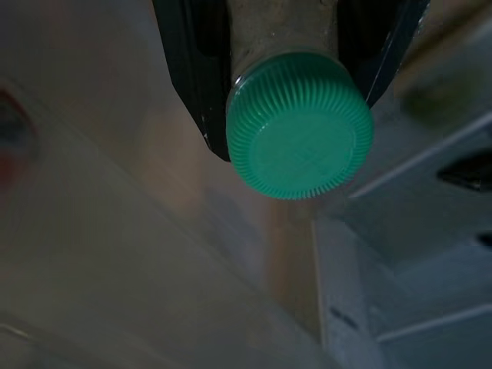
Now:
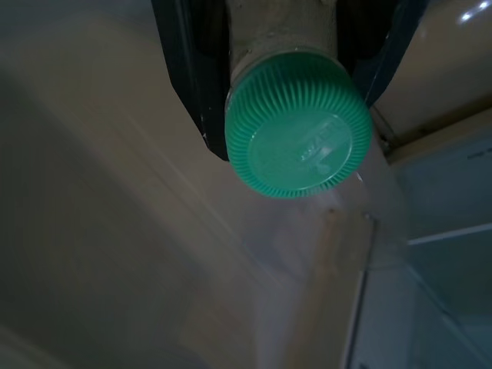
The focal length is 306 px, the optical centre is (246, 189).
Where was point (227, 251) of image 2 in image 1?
[196, 211]
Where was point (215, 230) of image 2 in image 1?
[181, 191]
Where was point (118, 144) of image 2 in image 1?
[74, 102]
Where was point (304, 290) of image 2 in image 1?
[267, 249]
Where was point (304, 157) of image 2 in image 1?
moved
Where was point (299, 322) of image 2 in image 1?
[270, 276]
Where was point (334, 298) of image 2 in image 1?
[295, 250]
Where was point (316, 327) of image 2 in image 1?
[286, 278]
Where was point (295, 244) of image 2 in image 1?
[251, 207]
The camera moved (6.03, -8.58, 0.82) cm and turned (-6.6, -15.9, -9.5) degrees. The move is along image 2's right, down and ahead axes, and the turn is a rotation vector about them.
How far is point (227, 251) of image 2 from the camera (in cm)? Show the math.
Same point in image 1: (196, 211)
Lens distortion: small
Without the rotation = (196, 211) rotated by (6.6, 15.9, 9.5) degrees = (281, 174)
Disparity in y = 174 - 251 = -77 px
Pixels from centre = 174 - 189 = -15 px
Depth = (focal length × move down - pixels from centre × move ahead) / disparity = (306 × (-8.58) - (-15) × 0.82) / (-77) = (-2625.48 - (-12.3)) / (-77) = -2613.18 / (-77) = 33.9 cm
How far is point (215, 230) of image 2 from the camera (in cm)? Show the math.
Same point in image 1: (181, 191)
Lens distortion: small
Without the rotation = (181, 191) rotated by (6.6, 15.9, 9.5) degrees = (270, 152)
Disparity in y = 152 - 230 = -78 px
Pixels from centre = 152 - 189 = -37 px
Depth = (focal length × move down - pixels from centre × move ahead) / disparity = (306 × (-8.58) - (-37) × 0.82) / (-78) = (-2625.48 - (-30.34)) / (-78) = -2595.14 / (-78) = 33.3 cm
